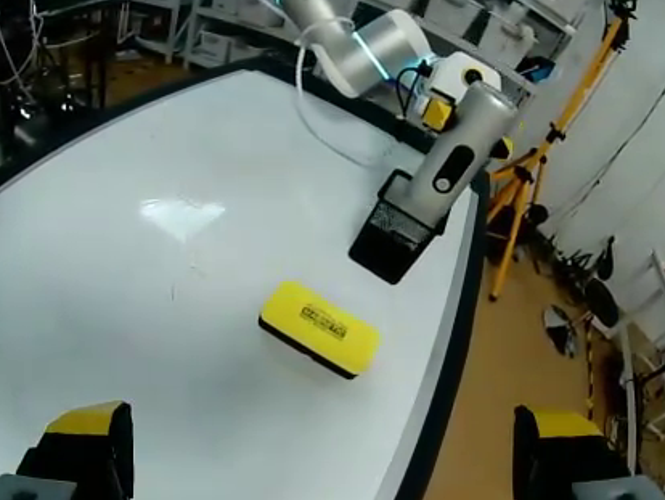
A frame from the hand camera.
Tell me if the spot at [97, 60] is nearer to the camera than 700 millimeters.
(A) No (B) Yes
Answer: A
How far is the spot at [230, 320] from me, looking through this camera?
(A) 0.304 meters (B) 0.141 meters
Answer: A
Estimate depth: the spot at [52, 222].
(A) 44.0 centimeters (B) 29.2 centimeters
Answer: B
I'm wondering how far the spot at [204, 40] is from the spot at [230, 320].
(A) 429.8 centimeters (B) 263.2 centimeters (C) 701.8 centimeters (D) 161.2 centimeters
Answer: B
